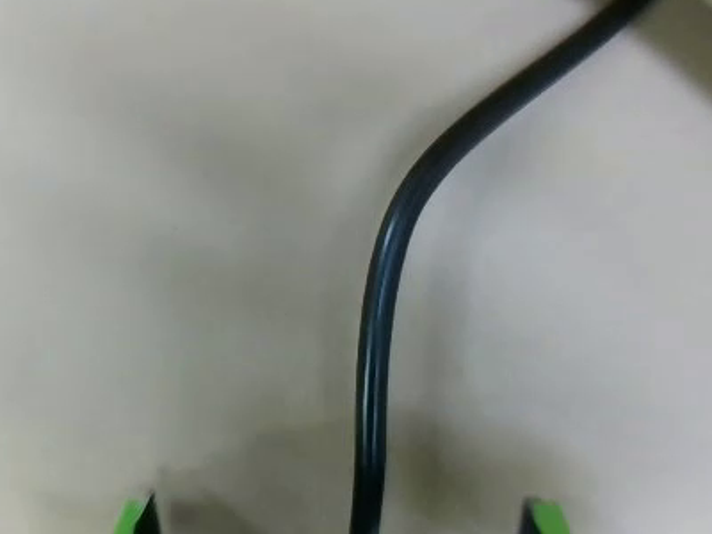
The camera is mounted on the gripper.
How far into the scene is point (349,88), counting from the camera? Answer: 14 centimeters
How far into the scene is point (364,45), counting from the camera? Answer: 14 centimeters
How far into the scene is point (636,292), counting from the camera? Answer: 15 centimeters
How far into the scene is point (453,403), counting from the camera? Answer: 15 centimeters
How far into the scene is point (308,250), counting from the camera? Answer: 14 centimeters
